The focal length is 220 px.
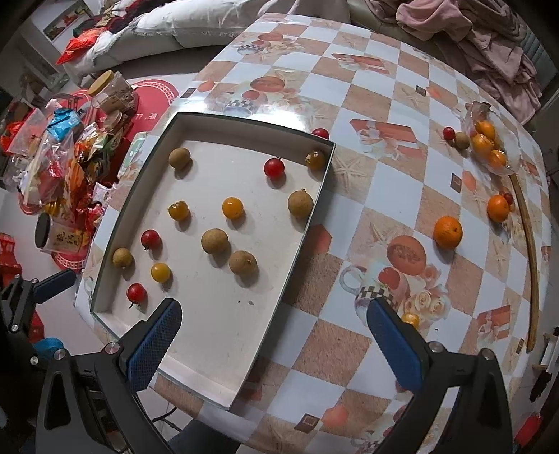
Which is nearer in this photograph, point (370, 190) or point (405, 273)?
point (405, 273)

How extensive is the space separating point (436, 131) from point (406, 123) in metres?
0.053

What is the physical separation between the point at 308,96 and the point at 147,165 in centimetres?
23.2

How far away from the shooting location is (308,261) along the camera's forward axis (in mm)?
219

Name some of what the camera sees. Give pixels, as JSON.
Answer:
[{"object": "clear bag", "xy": [494, 143]}]

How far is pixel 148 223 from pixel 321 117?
257 mm

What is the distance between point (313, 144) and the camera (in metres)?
0.224

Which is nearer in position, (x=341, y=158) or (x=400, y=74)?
(x=341, y=158)

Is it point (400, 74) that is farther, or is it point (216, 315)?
point (400, 74)

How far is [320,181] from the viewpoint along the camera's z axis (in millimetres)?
236

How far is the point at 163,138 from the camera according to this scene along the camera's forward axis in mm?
239

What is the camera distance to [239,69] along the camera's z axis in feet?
0.987

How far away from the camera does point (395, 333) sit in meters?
0.076

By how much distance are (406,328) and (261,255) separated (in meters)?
0.162

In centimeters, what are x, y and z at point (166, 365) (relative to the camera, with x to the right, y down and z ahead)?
(-12.2, 15.0, 18.3)

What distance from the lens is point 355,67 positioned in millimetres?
283

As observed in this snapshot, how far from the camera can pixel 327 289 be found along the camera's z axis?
210 mm

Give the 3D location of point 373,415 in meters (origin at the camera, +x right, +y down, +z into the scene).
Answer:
(0.111, 0.213, 0.167)
